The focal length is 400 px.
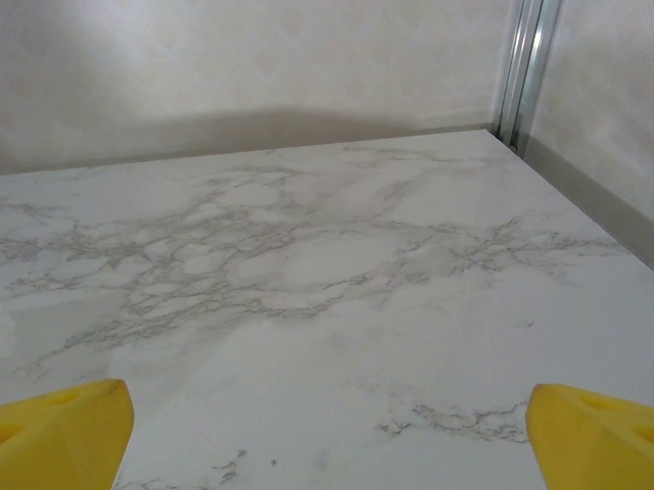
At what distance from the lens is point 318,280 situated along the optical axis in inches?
10.82

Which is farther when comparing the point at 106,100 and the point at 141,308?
the point at 106,100

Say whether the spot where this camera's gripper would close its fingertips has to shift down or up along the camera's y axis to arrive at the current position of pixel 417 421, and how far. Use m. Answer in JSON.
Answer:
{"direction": "down", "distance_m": 0.046}

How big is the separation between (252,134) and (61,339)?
0.980 ft

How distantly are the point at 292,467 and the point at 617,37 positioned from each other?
16.28 inches

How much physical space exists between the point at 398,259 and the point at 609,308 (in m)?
0.13

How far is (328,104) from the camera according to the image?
1.480 ft

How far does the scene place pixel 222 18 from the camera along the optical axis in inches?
15.13

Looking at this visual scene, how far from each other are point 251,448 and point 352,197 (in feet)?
0.76

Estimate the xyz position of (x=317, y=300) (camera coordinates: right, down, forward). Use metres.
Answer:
(-0.006, 0.034, 0.258)

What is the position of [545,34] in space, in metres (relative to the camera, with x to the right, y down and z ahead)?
(0.229, -0.225, 0.417)

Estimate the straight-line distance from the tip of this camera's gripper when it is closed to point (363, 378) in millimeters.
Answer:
123

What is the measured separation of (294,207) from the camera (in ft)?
1.15

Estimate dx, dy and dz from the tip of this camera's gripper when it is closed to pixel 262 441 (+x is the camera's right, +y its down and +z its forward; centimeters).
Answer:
(-3.1, 5.4, 9.3)

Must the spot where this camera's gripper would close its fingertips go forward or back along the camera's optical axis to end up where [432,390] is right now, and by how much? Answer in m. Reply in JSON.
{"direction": "forward", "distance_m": 0.109}

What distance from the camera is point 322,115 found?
45.9cm

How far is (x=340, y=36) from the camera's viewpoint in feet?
1.33

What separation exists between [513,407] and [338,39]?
0.37 metres

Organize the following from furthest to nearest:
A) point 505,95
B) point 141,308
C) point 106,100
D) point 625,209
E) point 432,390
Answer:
point 505,95
point 106,100
point 625,209
point 141,308
point 432,390

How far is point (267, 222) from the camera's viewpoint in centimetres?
33.6

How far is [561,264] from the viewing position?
0.27 meters

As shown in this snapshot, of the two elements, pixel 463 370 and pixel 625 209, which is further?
pixel 625 209

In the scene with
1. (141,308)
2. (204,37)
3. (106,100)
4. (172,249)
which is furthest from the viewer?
(106,100)

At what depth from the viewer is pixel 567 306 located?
244 millimetres

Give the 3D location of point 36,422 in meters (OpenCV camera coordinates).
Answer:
(-0.051, 0.030, 0.069)

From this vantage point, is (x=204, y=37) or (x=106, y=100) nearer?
(x=204, y=37)

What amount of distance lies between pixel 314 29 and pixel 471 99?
0.652 feet
